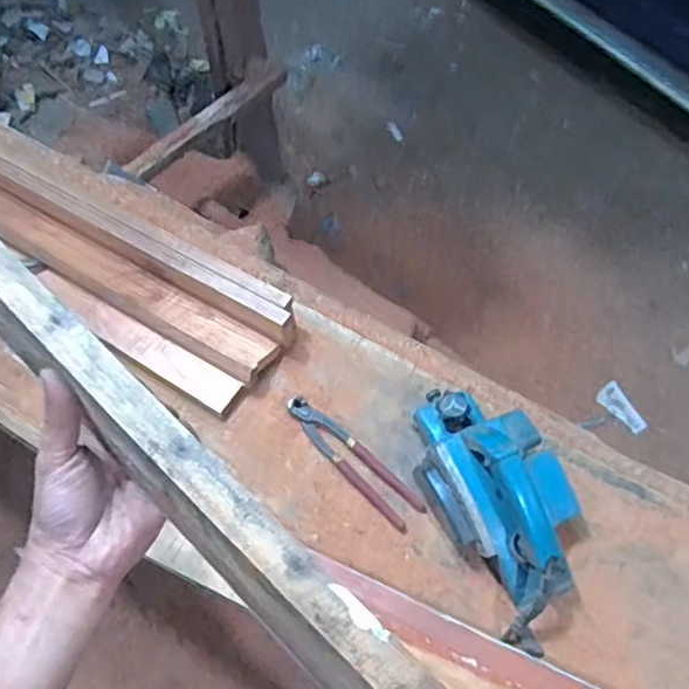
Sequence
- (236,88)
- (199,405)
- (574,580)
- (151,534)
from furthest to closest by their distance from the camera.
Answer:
1. (236,88)
2. (199,405)
3. (574,580)
4. (151,534)

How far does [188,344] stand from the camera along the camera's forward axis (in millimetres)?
950

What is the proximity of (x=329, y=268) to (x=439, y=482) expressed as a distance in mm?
913

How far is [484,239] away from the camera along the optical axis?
217.0 cm

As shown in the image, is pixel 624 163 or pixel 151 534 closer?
pixel 151 534

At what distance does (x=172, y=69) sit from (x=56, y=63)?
0.381m

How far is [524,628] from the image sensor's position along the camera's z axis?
2.485 feet

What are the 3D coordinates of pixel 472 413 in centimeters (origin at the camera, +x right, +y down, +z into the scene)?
(16.0, 8.7, 84.5)

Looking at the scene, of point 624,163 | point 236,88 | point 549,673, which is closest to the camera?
point 549,673

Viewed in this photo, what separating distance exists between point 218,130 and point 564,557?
1.296 meters

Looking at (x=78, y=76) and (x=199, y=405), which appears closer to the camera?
(x=199, y=405)

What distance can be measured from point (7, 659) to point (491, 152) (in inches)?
87.35

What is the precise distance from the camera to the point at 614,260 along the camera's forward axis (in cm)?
212.7

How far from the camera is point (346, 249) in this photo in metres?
2.125

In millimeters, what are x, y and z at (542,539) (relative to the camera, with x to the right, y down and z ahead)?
(216, 214, 734)

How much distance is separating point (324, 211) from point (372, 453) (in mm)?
1404

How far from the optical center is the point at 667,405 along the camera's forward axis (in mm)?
1800

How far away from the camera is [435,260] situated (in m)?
2.120

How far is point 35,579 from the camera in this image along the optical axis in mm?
414

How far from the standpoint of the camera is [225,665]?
1.351 m

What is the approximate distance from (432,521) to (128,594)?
848mm

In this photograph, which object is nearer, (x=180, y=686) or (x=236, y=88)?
(x=180, y=686)

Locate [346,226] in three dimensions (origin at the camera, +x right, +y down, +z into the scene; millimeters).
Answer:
(7, -379, 2158)
